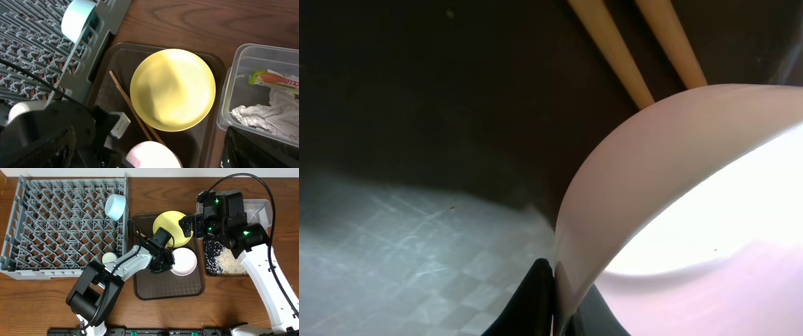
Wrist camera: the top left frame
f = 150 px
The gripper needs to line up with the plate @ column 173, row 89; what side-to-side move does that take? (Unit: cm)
Something like 5.6 cm right.
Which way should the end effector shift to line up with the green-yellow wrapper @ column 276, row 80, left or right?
Should be right.
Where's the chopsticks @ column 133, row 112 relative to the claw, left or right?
Confirmed: left.
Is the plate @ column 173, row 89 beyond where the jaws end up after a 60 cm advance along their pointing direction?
no
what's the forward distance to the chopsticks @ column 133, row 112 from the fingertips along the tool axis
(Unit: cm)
22.3 cm more.
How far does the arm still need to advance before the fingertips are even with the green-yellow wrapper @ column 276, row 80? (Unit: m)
0.182 m from the fingertips.
